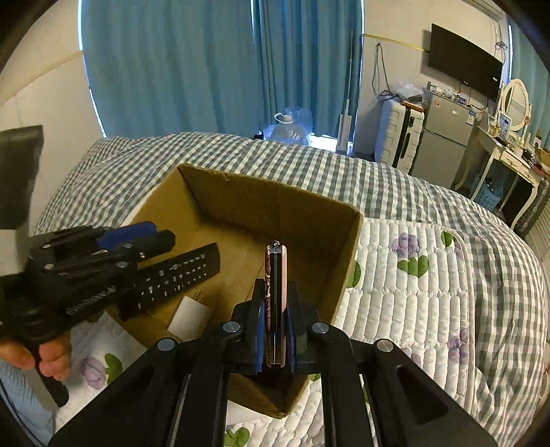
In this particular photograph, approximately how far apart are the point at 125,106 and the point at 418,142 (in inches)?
73.64

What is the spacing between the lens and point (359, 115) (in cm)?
162.2

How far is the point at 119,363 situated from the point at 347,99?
7.143 feet

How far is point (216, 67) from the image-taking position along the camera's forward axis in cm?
111.8

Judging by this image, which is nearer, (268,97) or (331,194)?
(331,194)

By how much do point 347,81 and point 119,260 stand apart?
208.9cm

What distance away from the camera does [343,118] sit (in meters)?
1.736

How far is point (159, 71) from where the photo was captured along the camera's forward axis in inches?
30.68

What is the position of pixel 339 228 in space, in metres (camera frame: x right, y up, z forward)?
(0.067, 0.003, 0.213)

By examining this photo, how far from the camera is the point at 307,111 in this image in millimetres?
1730

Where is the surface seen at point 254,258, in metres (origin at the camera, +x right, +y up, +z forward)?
(-0.028, -0.036, 0.282)

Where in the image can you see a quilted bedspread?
(413,292)

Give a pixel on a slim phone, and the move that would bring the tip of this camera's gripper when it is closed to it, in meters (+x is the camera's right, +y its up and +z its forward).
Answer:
[275,296], offset (-0.001, 0.006, -0.034)

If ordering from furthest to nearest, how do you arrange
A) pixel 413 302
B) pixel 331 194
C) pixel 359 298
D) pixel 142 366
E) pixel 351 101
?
pixel 351 101, pixel 331 194, pixel 359 298, pixel 413 302, pixel 142 366

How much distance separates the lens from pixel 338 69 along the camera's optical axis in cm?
143.3

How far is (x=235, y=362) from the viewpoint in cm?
6.1

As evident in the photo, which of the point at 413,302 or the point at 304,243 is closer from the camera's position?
the point at 413,302

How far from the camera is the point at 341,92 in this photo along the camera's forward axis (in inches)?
62.27

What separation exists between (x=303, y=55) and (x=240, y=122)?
2.934 feet
